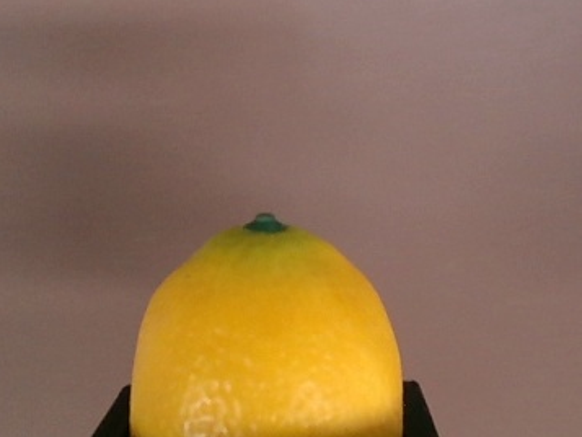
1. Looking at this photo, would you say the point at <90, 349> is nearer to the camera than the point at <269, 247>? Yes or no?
no
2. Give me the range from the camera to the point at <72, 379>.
16.0 in
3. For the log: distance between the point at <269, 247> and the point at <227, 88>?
8.9 in
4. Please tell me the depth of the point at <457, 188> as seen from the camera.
14.4 in
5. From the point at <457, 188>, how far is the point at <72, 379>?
10.4 in
